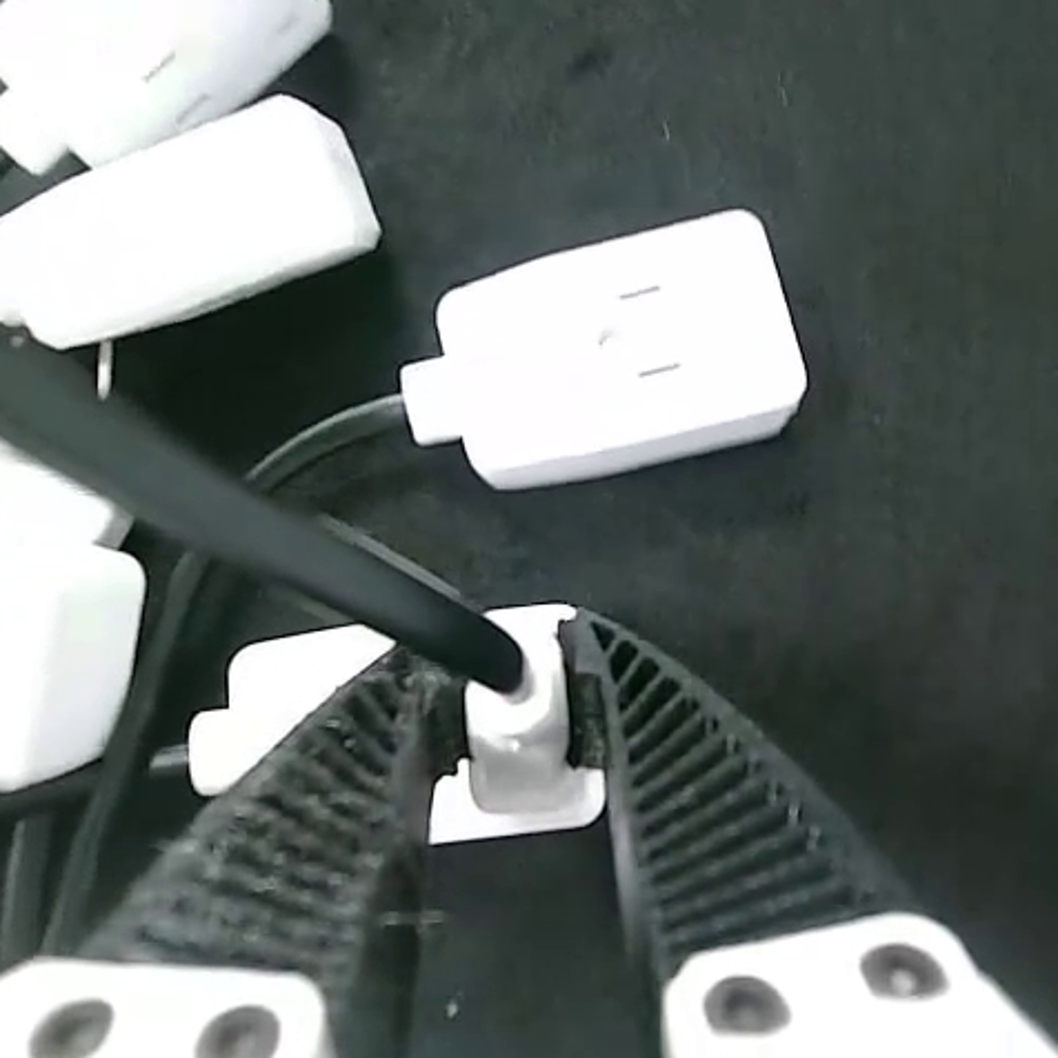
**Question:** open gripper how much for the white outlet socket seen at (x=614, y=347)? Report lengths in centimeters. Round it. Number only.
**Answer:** 3

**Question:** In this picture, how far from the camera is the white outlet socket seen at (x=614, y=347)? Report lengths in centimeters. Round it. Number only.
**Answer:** 14

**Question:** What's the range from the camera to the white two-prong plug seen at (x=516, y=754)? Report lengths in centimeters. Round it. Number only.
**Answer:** 12

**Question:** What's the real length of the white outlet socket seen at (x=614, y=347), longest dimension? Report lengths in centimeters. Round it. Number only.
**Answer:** 6

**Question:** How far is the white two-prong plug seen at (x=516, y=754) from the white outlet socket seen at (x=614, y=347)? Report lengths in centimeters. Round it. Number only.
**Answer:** 6

